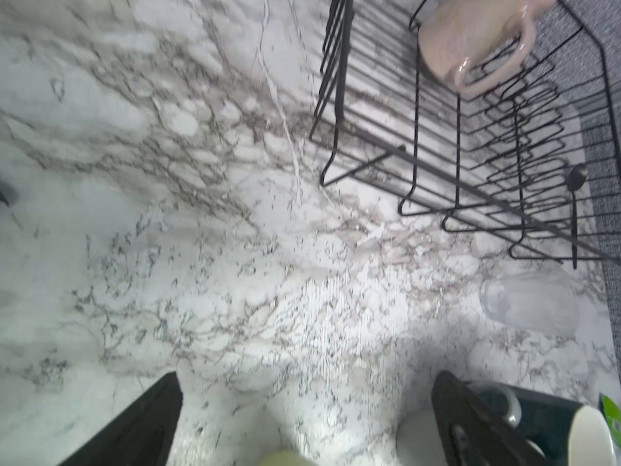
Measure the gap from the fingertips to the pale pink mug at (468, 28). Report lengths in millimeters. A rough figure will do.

382 mm

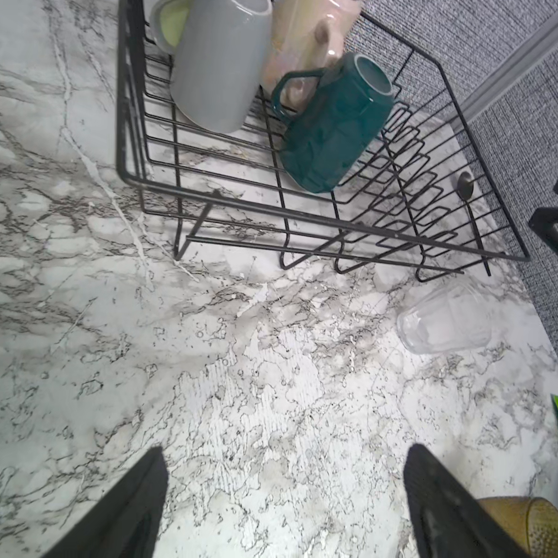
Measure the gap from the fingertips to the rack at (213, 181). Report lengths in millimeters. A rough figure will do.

284 mm

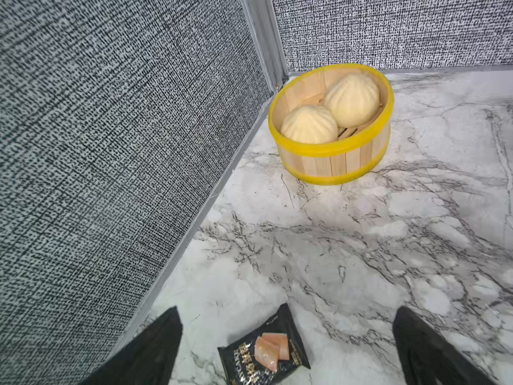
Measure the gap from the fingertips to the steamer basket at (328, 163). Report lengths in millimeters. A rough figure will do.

189 mm

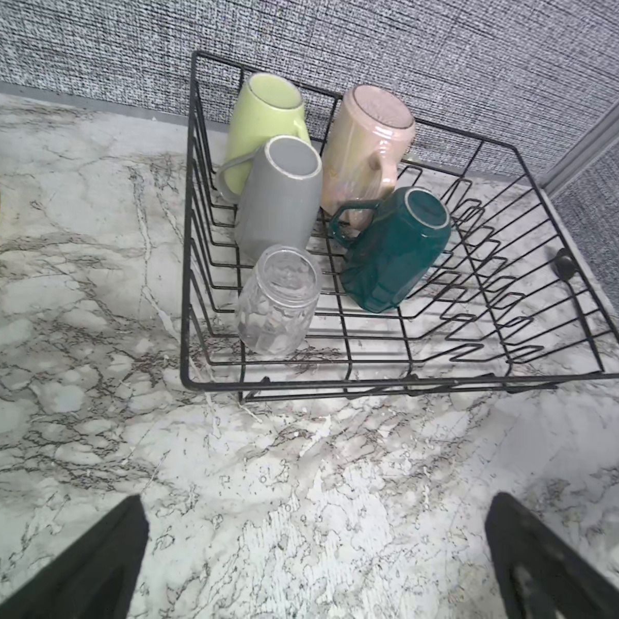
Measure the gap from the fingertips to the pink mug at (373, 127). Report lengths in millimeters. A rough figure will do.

336 mm

